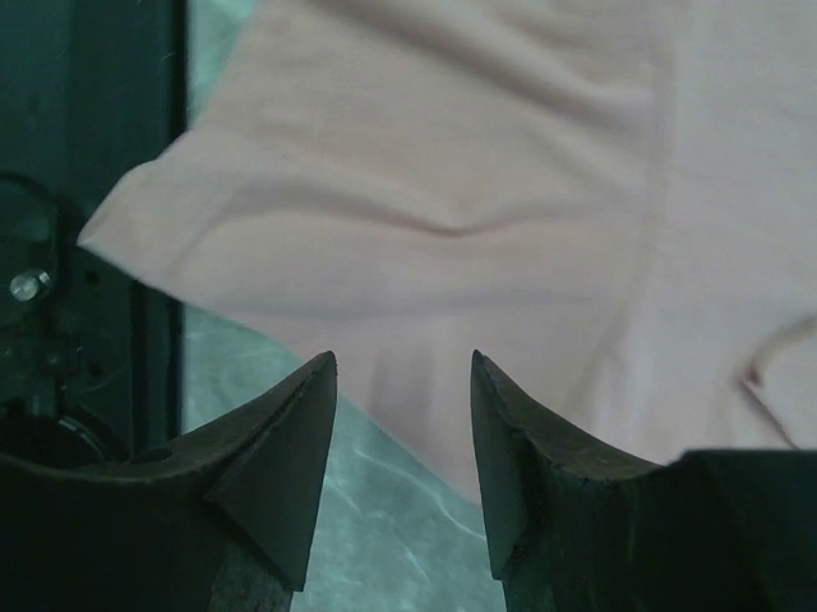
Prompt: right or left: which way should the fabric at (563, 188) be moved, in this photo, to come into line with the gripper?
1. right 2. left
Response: 2. left

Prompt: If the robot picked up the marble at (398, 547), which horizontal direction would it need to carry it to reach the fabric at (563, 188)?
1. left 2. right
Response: 2. right

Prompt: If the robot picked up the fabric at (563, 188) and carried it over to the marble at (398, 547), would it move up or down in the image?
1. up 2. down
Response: 2. down

